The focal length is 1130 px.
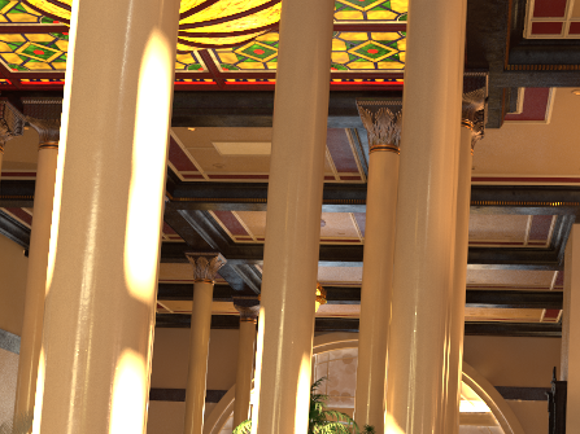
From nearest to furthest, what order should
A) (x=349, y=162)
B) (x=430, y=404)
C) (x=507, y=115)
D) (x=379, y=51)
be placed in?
(x=430, y=404) → (x=379, y=51) → (x=507, y=115) → (x=349, y=162)

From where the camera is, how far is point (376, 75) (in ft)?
43.0

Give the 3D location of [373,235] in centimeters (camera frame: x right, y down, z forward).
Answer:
(95, 21, 1279)

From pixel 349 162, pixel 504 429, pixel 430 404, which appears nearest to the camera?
pixel 430 404

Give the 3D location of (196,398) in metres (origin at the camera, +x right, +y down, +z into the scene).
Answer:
(-1.64, 3.28, 20.28)

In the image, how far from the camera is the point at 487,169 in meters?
16.2

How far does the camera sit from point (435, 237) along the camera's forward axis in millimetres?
6921

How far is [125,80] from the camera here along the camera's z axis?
371 cm

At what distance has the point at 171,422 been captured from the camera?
1151 inches

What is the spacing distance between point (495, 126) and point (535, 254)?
7.26 meters

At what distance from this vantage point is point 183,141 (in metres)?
15.9

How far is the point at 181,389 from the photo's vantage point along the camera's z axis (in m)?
29.4

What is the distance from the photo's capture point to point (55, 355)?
3510mm

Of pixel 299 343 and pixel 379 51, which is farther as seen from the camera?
pixel 379 51

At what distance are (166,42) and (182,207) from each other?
47.0 feet

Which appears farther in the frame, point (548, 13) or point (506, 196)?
point (506, 196)

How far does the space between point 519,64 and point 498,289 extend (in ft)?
41.0

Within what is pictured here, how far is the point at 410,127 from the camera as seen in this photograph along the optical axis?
7151mm

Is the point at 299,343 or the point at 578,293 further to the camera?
the point at 578,293

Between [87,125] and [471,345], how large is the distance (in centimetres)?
2561

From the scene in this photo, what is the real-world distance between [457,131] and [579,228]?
33.3 ft

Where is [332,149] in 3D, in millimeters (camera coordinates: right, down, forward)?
(595, -904, 15861)

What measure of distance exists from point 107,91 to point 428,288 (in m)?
3.54
